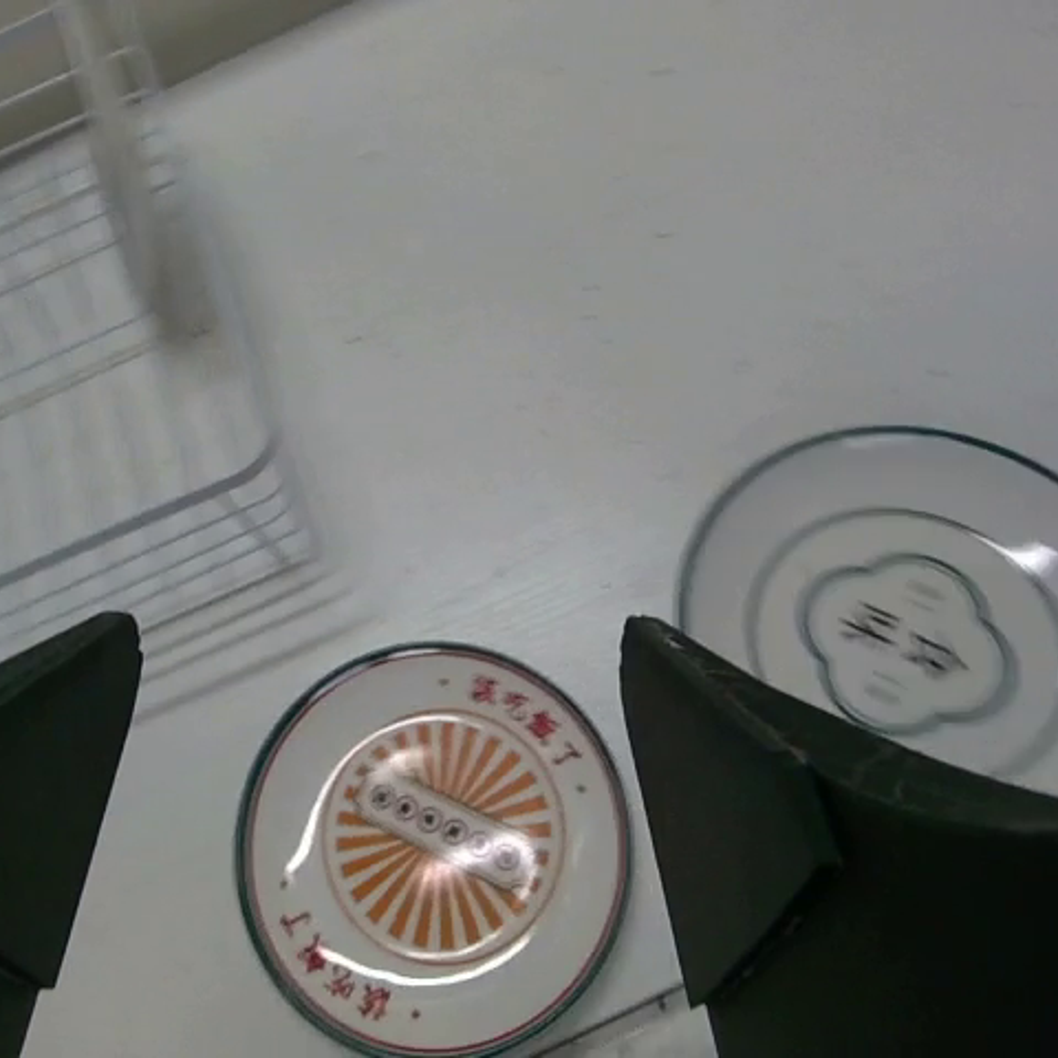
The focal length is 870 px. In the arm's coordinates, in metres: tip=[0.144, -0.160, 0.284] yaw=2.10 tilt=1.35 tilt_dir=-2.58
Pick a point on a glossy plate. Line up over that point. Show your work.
Glossy plate: pixel (435, 816)
Spot straight below the gripper: (487, 845)
Error right in the picture ~ -0.025 m
Error up in the picture ~ 0.013 m
Picture right, in the arm's axes = (cos(yaw), sin(yaw)) = (cos(2.10), sin(2.10)) = (-0.505, 0.863)
Picture up, in the arm's axes = (-sin(yaw), cos(yaw)) = (-0.863, -0.505)
Move = error right * picture right + error up * picture up = -0.025 * (-0.505, 0.863) + 0.013 * (-0.863, -0.505) = (0.001, -0.028) m
Target = tip + move = (0.144, -0.160) + (0.001, -0.028) = (0.145, -0.188) m
Distance to move = sqrt(0.001**2 + (-0.028)**2) = 0.028 m
Lined up before moving (within 0.02 m)? 0.028 >= 0.02, so no
